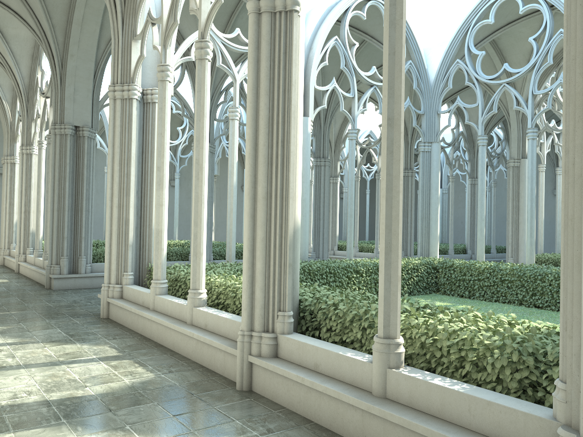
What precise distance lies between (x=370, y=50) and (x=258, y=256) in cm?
1341

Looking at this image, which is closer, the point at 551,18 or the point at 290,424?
the point at 290,424

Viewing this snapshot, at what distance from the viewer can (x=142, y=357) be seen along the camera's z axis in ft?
20.5

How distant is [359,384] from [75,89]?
11359 mm

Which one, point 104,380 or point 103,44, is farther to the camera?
point 103,44

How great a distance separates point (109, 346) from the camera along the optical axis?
22.1 feet

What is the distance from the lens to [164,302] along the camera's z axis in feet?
23.7

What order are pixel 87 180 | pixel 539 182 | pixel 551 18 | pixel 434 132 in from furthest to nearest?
1. pixel 539 182
2. pixel 434 132
3. pixel 87 180
4. pixel 551 18

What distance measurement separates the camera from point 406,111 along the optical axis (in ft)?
65.6

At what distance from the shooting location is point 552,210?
93.0ft

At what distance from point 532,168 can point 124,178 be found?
895cm

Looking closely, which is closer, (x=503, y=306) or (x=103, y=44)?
(x=503, y=306)

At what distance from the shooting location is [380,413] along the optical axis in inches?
142

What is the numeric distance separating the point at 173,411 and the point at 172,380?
2.96ft

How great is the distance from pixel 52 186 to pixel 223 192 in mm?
17380

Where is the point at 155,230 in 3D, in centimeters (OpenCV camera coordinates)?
(-205, 18, 761)

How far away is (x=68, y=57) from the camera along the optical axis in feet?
40.5

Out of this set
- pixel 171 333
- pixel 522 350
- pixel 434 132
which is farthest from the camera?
pixel 434 132

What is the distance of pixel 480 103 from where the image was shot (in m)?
12.7

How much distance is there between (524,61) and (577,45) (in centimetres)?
1464

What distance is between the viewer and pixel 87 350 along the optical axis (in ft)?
21.3

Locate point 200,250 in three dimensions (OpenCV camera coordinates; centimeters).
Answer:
(-118, 42, 655)

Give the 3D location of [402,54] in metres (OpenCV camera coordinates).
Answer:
(0.86, -1.27, 3.91)
